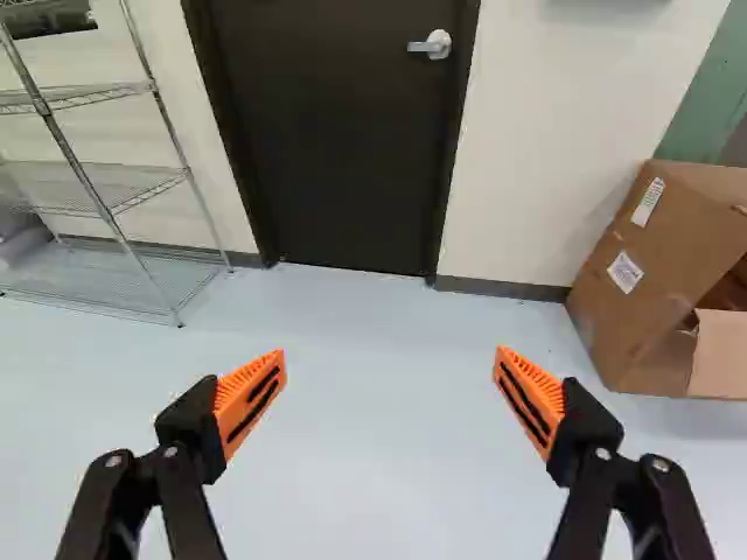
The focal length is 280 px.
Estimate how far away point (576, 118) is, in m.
0.932
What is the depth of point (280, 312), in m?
1.312
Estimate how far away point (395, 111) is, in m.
1.065
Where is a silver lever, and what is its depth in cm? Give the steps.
Position in the image: (437, 46)
Endpoints: (407, 44), (451, 44)
Apparent size = 451 − 407 = 44 px
Physical size ≈ 14.2 cm
Distance = focal length × physical size / apparent size = 280 × 14.2 / 44 = 90.4 cm
